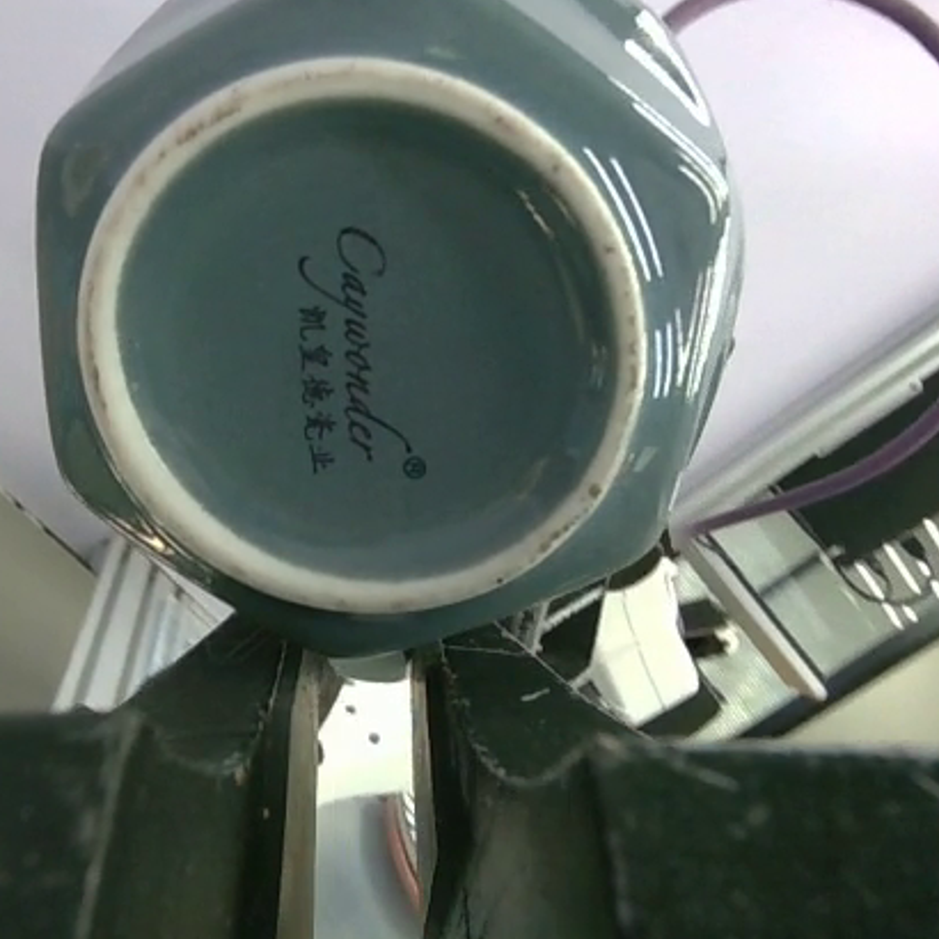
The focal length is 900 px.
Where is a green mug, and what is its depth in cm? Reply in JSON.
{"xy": [392, 234], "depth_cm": 6.9}
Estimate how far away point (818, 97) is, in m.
0.65
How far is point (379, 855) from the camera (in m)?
0.76
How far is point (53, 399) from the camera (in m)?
0.08
